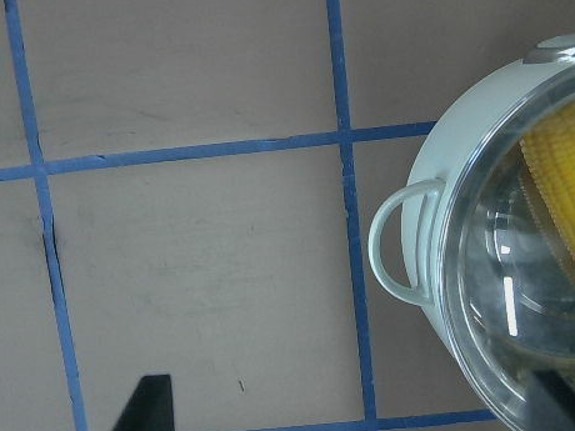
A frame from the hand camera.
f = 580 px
How far forward along the gripper's axis does the corn near (573,160) sit relative to the gripper's fingertips? (Unit: m) Answer: Roughly 0.195 m.
Please give the horizontal and the vertical move that line up the jaws with the corn near (573,160). (Unit: m) Answer: 0.153 m to the right, 0.048 m up.
How far is the pot near (498,279) from the end effector fingertips? (Unit: m) Answer: Roughly 0.281 m.
